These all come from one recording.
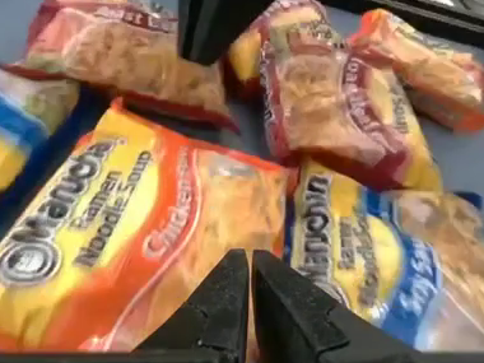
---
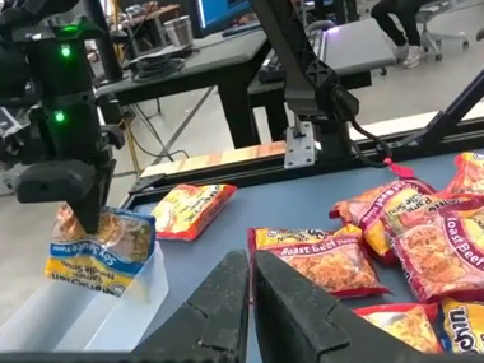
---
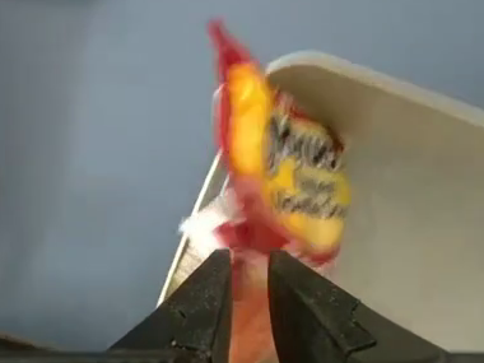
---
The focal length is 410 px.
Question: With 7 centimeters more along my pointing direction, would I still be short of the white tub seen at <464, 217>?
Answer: yep

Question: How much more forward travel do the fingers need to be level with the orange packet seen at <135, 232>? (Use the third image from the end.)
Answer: roughly 5 centimeters

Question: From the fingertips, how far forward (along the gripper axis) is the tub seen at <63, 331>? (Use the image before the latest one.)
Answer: roughly 29 centimeters

